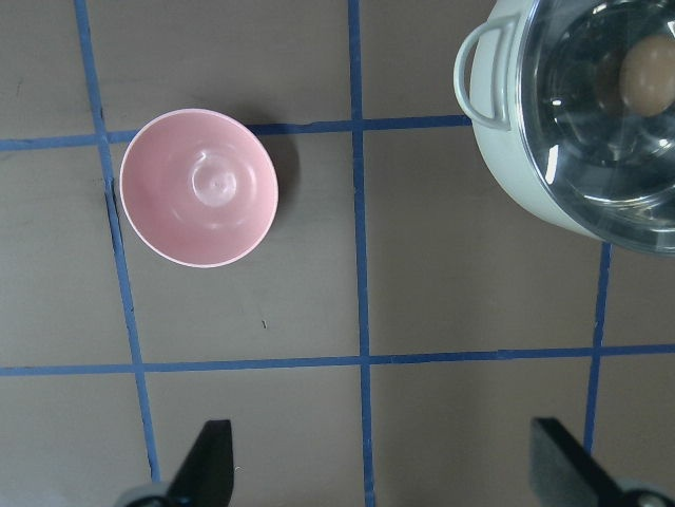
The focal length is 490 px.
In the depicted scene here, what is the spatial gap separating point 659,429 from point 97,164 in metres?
0.64

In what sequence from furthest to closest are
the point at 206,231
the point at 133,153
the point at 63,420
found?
the point at 63,420 > the point at 206,231 > the point at 133,153

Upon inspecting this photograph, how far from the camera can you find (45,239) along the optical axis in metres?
0.48

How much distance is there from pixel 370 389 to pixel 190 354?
193 millimetres

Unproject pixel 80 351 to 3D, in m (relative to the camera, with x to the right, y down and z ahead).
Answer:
(-0.274, 0.103, 0.511)

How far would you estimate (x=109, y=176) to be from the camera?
465 mm

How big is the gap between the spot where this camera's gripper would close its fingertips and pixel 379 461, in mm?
416

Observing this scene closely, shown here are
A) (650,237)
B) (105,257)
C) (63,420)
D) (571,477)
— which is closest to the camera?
(571,477)

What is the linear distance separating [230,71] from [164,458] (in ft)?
1.37

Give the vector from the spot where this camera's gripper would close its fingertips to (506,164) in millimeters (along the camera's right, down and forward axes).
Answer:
(115, -126, 215)

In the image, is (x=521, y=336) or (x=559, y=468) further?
(x=521, y=336)

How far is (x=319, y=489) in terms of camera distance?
0.55 meters

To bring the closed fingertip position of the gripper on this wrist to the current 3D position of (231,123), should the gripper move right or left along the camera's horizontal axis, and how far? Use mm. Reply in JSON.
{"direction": "left", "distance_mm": 102}

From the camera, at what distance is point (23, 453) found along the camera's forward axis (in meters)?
0.54

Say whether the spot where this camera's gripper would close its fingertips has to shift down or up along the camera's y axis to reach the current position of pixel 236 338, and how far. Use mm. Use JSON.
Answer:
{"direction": "down", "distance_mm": 30}

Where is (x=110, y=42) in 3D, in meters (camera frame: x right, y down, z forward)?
(-0.208, -0.188, 0.436)

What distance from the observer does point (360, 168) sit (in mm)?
459

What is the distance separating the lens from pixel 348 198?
46.6cm

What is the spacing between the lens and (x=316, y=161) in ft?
1.50

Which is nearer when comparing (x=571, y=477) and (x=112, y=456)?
(x=571, y=477)

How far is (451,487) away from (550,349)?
0.19 metres

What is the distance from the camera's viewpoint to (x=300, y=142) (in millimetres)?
454

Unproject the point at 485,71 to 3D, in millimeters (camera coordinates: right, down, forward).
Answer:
(104, -132, 355)

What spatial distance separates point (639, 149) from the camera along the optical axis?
1.286 feet

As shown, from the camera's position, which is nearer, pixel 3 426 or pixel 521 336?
pixel 521 336

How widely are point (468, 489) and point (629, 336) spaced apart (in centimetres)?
24.0

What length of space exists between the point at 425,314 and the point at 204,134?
0.894 ft
